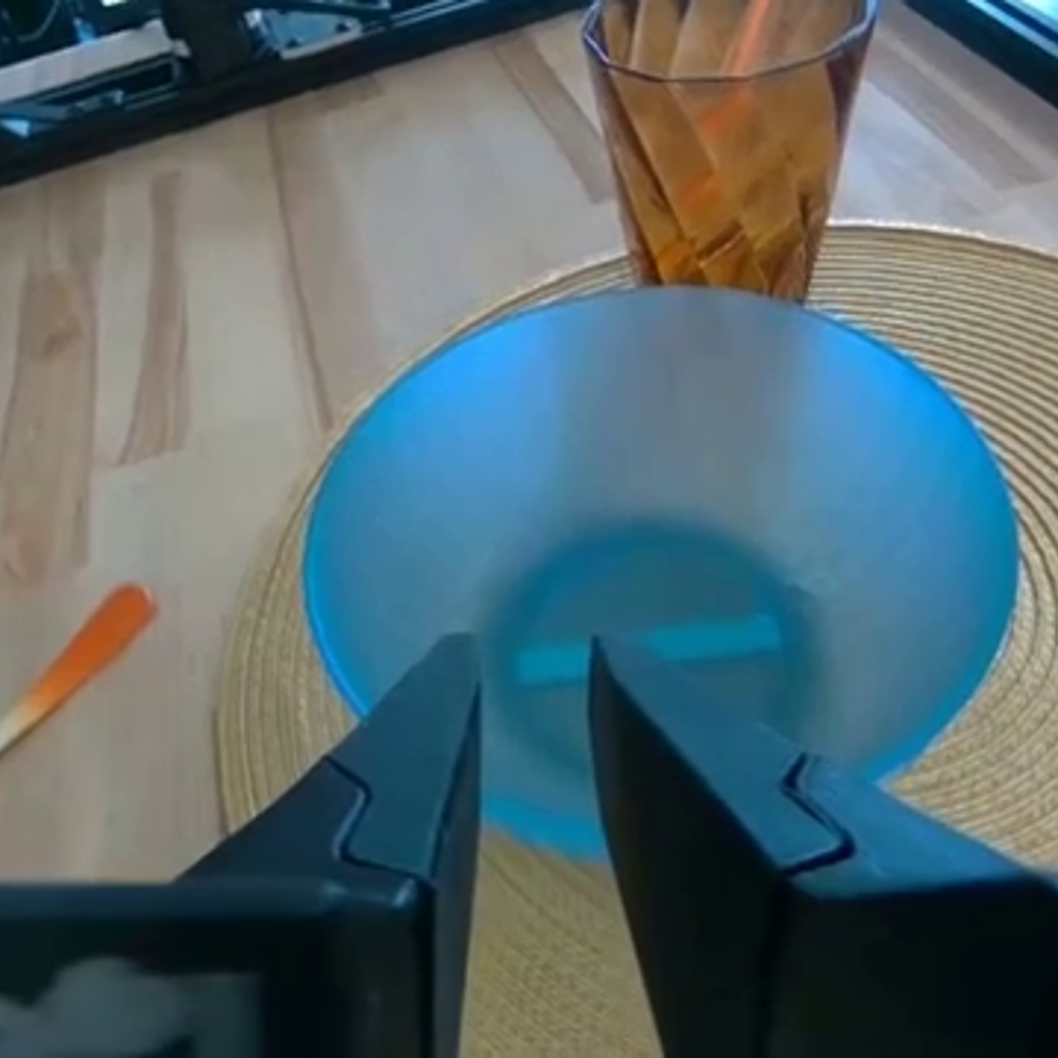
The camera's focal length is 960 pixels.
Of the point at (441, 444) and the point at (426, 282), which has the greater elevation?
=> the point at (441, 444)
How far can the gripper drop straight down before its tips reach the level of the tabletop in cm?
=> 15.8cm
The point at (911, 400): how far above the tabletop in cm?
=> 6.3cm
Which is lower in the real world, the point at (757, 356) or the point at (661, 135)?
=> the point at (757, 356)
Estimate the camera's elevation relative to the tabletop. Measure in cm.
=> 25.5cm
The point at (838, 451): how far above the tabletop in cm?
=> 3.9cm
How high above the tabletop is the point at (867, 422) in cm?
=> 5.1cm
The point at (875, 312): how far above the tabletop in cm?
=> 0.0cm
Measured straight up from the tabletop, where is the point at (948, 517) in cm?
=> 5.3cm
